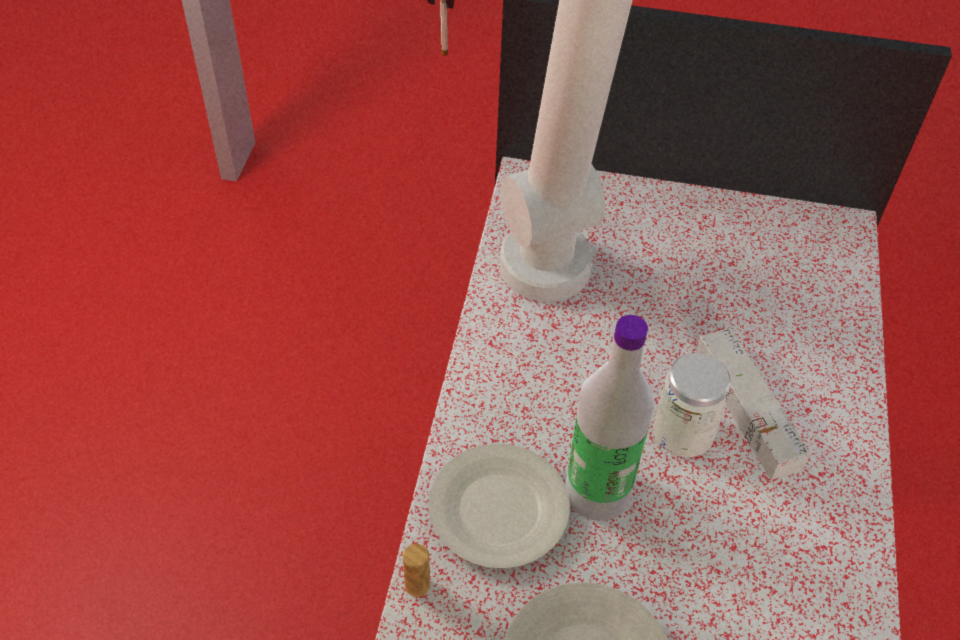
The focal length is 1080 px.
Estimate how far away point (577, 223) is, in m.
1.340
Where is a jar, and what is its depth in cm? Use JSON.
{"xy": [691, 404], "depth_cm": 119.6}
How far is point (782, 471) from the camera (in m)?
1.252
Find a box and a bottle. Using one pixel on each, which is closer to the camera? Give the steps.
Box: at (756, 408), depth ≈ 127.9 cm
Bottle: at (611, 427), depth ≈ 107.8 cm
Depths: 107.8 < 127.9
Answer: bottle
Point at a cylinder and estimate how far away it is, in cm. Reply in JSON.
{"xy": [416, 570], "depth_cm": 111.0}
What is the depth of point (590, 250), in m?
1.439
